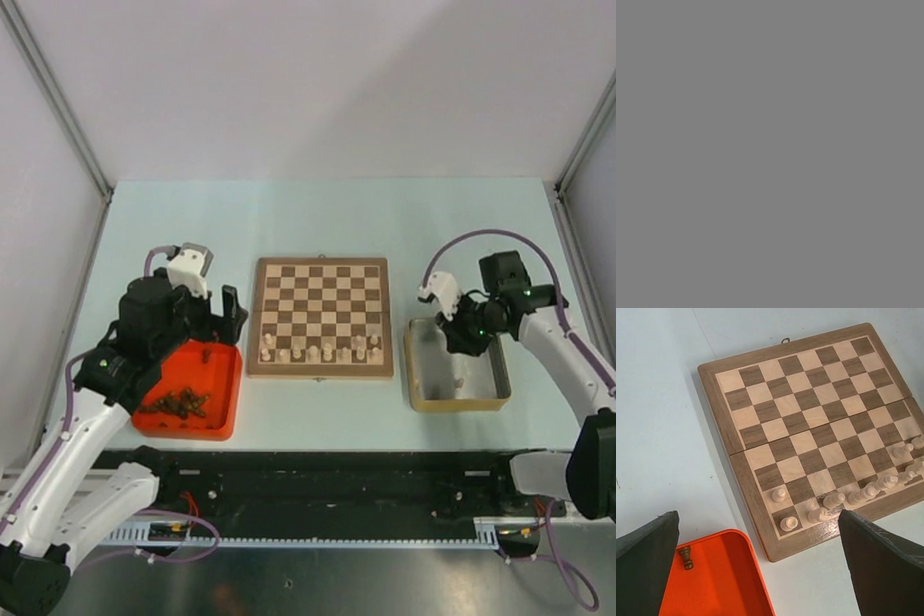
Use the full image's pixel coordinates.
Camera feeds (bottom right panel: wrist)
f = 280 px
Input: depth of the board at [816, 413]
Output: 38.2 cm from the camera.
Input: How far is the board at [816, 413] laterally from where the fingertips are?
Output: It's 7.8 cm to the right.
